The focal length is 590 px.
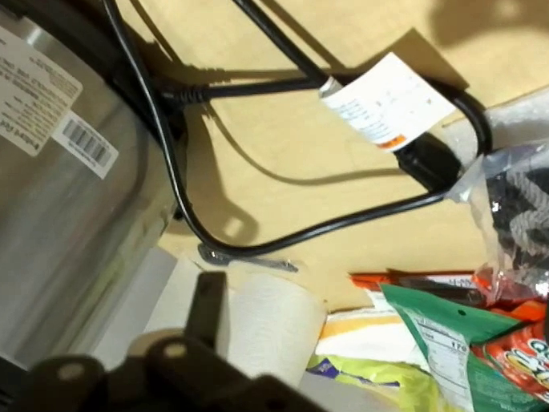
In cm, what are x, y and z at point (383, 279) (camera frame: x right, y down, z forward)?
(9.7, 6.6, 51.9)

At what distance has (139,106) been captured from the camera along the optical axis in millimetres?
373

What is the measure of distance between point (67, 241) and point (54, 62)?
0.341 ft

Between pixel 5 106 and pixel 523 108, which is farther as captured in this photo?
pixel 5 106

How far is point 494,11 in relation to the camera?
260mm

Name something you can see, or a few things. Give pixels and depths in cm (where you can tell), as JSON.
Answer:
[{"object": "white tag", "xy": [394, 105], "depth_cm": 28.7}, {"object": "black cable", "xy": [262, 89]}]

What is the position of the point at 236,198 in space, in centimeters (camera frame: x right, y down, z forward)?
(-3.4, -0.6, 52.7)

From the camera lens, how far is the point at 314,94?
0.361m

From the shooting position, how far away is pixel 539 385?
444 mm

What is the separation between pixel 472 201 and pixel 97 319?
255mm

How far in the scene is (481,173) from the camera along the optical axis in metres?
0.290

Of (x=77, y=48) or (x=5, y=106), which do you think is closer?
(x=5, y=106)

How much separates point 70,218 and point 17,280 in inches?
1.82

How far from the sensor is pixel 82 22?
36.6cm

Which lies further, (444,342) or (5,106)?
(444,342)

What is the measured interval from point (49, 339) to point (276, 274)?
1.028 ft

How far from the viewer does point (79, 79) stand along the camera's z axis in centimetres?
35.1

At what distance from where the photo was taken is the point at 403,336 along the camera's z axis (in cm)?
57.1
